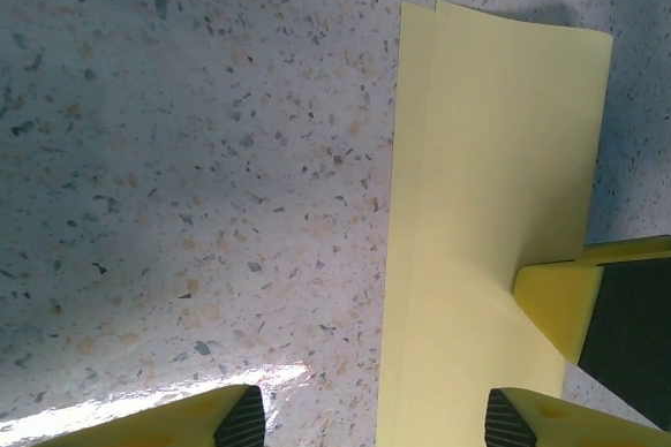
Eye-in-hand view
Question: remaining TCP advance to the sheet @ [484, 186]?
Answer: about 10.2 centimetres

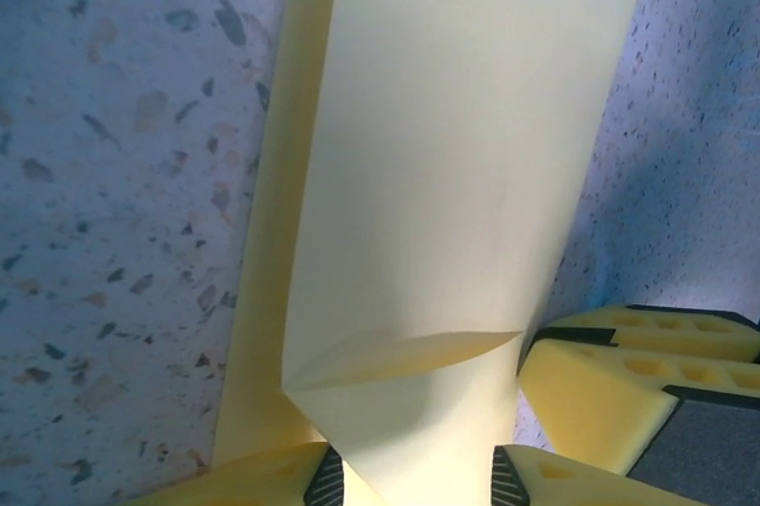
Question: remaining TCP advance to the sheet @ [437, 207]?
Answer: about 2.6 centimetres

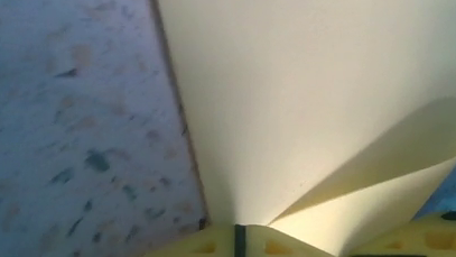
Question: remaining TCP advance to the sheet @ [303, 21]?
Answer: about 2.1 centimetres

